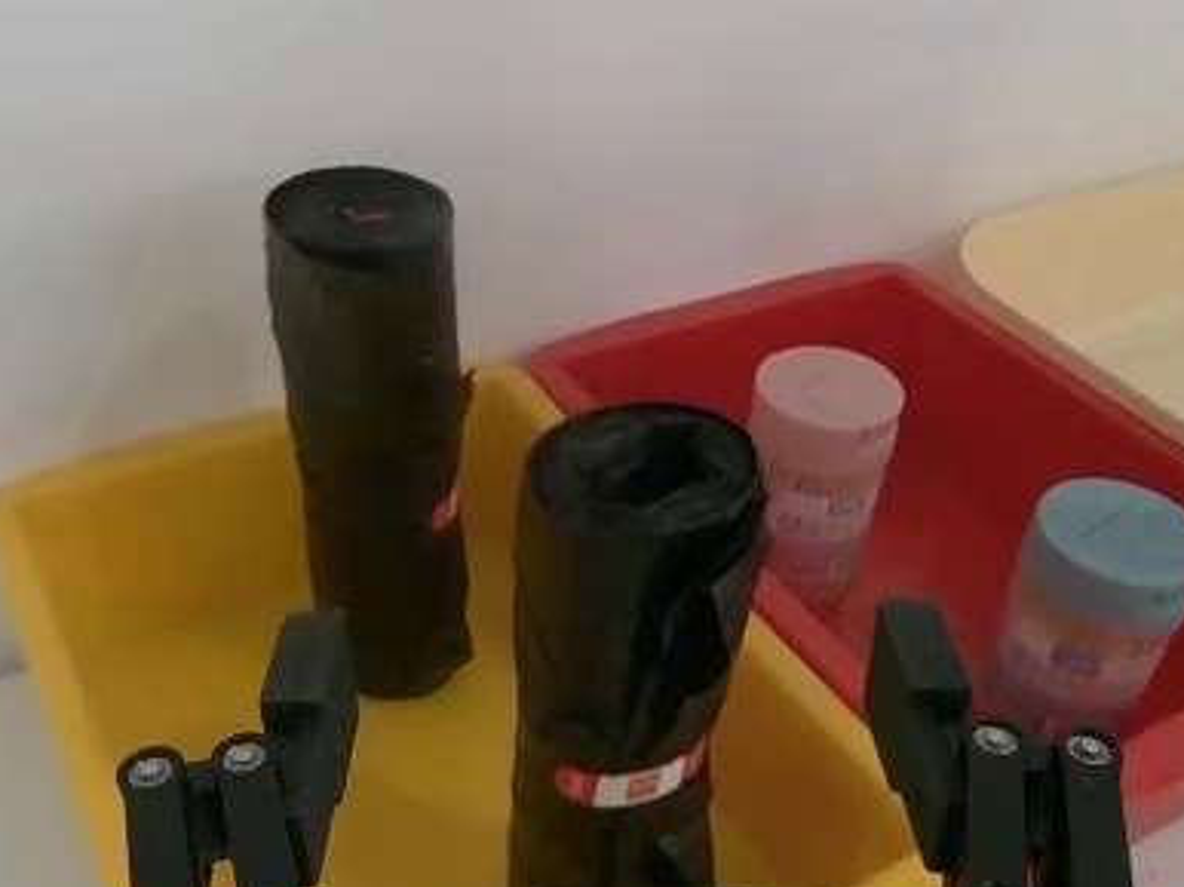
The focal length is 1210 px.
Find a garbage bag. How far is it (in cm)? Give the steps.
Position in the image: (633, 646)
Edge pixels: (517, 652), (738, 656)
Span in pixels = sqrt((738 - 517)^2 + (656 - 652)^2) = 221 px
Real span: about 4.5 cm
Depth = focal length * real span / span in pixels = 1210 * 4.5 / 221 = 24.6 cm
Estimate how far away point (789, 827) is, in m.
0.327
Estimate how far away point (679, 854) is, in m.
0.274
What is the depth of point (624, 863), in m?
0.269
